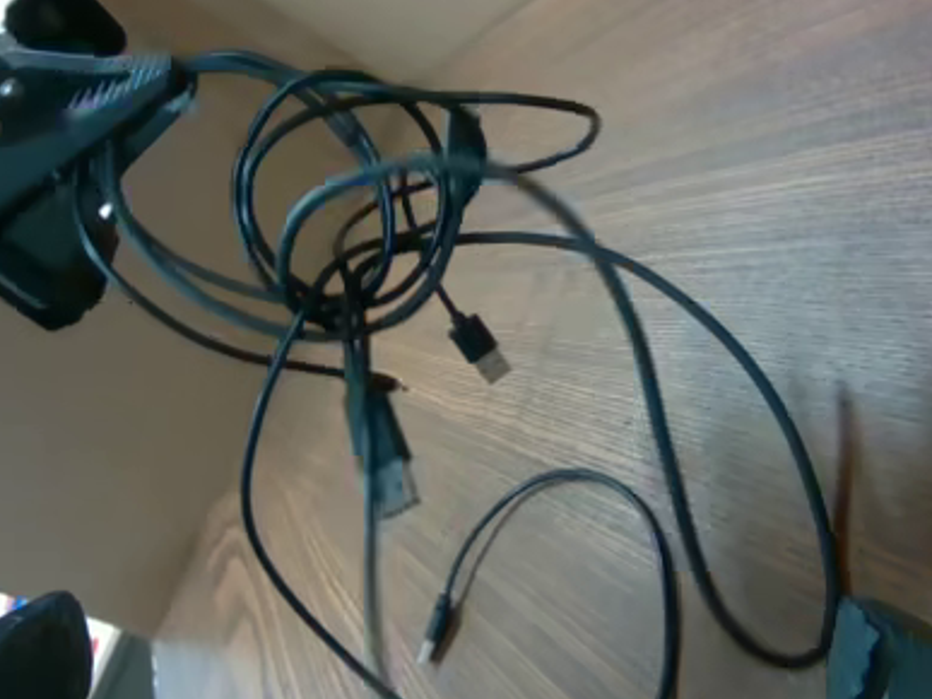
Q: Which direction, left or right, aligns the end effector with the small plug at column 439, row 625?
A) left
B) right
A: A)
